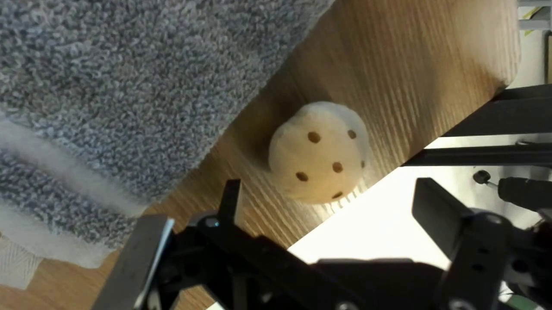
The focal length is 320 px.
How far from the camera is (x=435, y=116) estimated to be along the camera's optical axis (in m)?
0.20

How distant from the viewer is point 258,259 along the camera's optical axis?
0.09 metres

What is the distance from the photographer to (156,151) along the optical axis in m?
0.13

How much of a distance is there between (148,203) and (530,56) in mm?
1680

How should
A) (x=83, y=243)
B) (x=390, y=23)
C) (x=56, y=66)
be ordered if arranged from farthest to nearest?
1. (x=390, y=23)
2. (x=83, y=243)
3. (x=56, y=66)

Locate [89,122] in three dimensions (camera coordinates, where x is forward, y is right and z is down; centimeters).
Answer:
(11.5, -6.8, -1.2)

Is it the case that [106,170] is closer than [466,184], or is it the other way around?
[106,170]

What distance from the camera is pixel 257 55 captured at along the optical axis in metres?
0.13

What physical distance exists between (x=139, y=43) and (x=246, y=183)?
0.294 feet

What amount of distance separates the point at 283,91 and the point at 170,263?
0.317 ft

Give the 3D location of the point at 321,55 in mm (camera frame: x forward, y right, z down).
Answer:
(161, 23, -51)

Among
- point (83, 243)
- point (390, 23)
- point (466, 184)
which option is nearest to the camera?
point (83, 243)

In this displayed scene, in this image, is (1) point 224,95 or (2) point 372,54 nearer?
(1) point 224,95

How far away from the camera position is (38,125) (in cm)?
10.7

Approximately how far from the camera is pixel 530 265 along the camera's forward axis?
11.2cm

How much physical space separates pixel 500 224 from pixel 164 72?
0.439ft

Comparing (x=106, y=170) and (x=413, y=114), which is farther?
(x=413, y=114)

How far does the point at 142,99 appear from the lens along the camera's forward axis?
0.387 ft

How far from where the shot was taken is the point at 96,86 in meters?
0.11

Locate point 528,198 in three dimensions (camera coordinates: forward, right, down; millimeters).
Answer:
(1235, 981, 169)

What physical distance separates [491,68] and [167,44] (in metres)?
0.20

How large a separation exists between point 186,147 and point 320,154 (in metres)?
0.06

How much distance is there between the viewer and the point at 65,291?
0.16 metres
